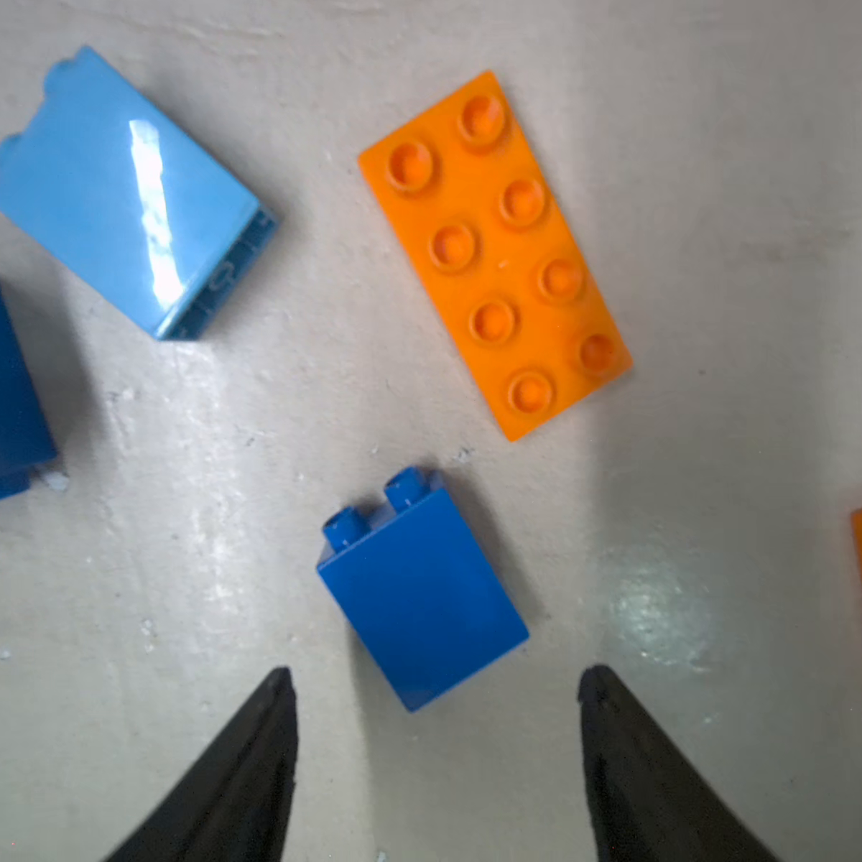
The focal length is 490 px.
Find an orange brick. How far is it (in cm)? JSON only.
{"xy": [455, 174], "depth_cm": 9.8}
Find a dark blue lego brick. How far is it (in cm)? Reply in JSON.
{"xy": [406, 572], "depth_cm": 10.5}
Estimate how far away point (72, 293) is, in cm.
10.6
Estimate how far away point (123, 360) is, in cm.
10.9
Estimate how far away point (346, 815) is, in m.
0.130
